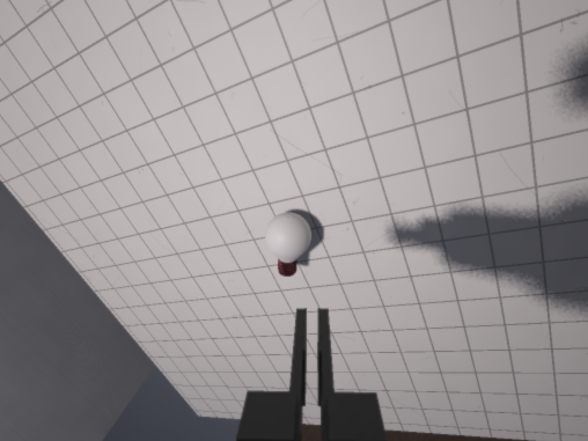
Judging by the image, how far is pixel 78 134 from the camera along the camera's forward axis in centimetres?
30.5

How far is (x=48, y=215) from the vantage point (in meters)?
0.39

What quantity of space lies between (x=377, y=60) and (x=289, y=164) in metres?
0.10

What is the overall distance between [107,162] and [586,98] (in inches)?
14.58

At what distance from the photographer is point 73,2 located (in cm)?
23.7

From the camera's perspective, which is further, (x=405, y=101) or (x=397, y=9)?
(x=405, y=101)

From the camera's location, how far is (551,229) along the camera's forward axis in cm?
22.2

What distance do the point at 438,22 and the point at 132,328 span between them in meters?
0.49

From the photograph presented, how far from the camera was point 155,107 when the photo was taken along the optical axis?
26.5cm

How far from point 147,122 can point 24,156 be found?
0.544 ft

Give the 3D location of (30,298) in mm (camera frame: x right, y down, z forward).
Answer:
(-422, 123, 557)

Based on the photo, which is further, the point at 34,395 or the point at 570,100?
the point at 34,395

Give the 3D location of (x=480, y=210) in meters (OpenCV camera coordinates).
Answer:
(0.137, -0.008, 0.230)

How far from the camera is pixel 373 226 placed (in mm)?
265

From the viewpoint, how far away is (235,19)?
0.21 m

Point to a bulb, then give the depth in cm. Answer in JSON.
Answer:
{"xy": [287, 240], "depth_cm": 25.3}

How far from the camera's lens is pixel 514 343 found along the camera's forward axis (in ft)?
0.94

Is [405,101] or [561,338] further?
[561,338]
